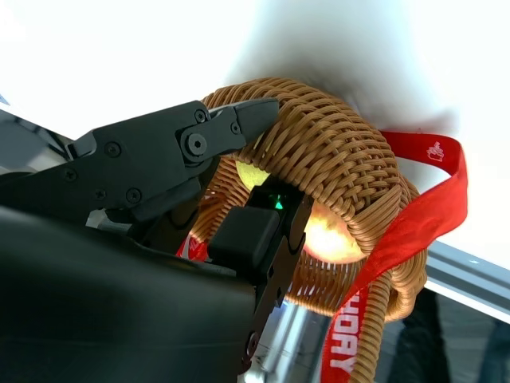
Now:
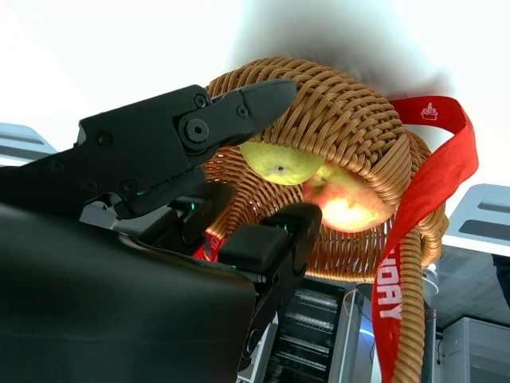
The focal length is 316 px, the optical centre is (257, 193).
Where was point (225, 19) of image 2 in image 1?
[198, 27]
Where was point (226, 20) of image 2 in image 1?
[199, 28]
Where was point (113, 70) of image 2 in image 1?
[69, 29]
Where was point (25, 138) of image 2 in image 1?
out of view
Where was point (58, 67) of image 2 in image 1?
out of view
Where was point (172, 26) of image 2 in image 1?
[143, 13]
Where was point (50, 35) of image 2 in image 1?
out of view
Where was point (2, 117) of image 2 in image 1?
out of view
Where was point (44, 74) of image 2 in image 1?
out of view
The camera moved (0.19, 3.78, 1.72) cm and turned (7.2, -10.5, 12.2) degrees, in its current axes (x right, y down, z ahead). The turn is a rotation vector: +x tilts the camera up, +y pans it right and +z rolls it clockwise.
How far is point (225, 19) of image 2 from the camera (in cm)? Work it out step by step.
Same point in image 1: (198, 27)
Lens distortion: small
Corrected for the turn = (198, 27) rotated by (-7.2, 10.5, -12.2) degrees = (231, 87)
Parallax in y = 87 - 19 = 68 px
Pixels from centre = 87 - 193 = -106 px
Depth = (focal length × move down - pixels from centre × move ahead) / parallax = (316 × 3.78 - (-106) × 1.72) / 68 = (1194.48 - (-182.32)) / 68 = 1376.8 / 68 = 20.2 cm
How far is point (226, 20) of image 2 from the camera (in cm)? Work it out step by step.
Same point in image 1: (199, 28)
Lens distortion: small
Corrected for the turn = (199, 28) rotated by (-7.2, 10.5, -12.2) degrees = (232, 87)
Parallax in y = 87 - 20 = 67 px
Pixels from centre = 87 - 193 = -106 px
Depth = (focal length × move down - pixels from centre × move ahead) / parallax = (316 × 3.78 - (-106) × 1.72) / 67 = (1194.48 - (-182.32)) / 67 = 1376.8 / 67 = 20.5 cm
